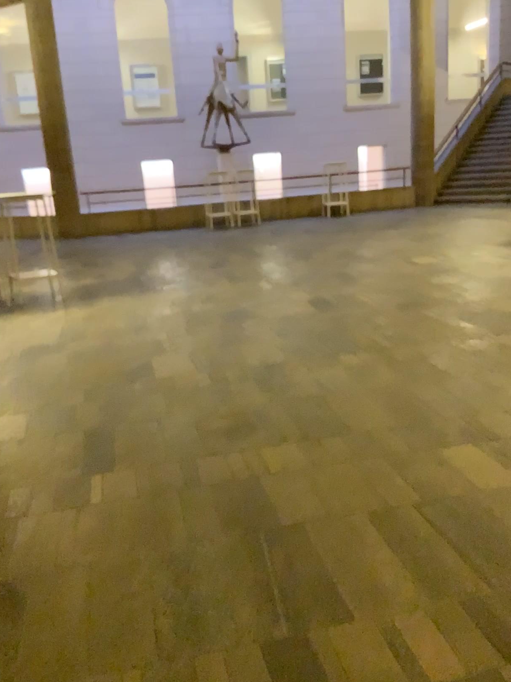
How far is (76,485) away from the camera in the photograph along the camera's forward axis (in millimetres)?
3110

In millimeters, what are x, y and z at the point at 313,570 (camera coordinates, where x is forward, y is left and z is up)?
(2355, -201, -801)

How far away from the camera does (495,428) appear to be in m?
3.44

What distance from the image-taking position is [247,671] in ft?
6.25

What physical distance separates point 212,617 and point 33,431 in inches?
79.6

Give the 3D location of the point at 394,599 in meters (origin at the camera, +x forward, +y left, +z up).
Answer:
(2.17, -0.45, -0.83)

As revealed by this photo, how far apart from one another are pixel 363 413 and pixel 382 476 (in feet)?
2.52

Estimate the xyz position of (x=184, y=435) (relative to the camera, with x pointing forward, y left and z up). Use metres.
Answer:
(3.60, 0.38, -0.50)

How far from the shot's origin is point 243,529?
8.67 ft

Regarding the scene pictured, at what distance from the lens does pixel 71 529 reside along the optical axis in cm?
273

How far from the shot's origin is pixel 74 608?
2.23 m

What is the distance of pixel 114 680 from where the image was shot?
6.26 feet

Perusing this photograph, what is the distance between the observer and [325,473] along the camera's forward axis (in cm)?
306

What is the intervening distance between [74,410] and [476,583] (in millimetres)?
2649

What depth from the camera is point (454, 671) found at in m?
1.85
